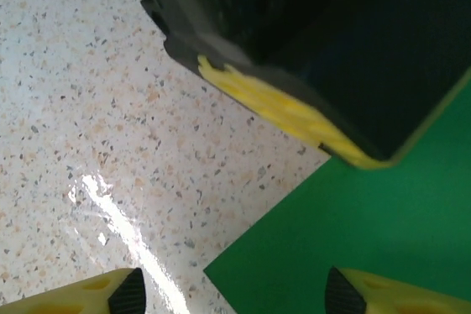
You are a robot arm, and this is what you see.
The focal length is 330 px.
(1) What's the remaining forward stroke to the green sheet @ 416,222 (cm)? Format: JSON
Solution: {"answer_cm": 3}
